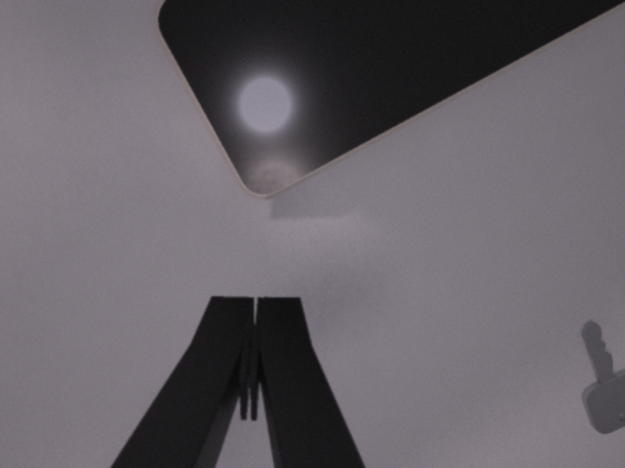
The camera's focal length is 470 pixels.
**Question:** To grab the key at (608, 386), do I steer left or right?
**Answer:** Right

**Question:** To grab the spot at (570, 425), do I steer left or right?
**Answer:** Right

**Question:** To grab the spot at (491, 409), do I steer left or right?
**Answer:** Right

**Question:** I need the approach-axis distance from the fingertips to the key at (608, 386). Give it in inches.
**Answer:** 1.7 inches

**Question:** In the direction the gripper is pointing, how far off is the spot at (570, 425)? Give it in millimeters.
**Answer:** 42 millimeters

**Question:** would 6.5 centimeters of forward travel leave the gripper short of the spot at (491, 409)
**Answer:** Nope

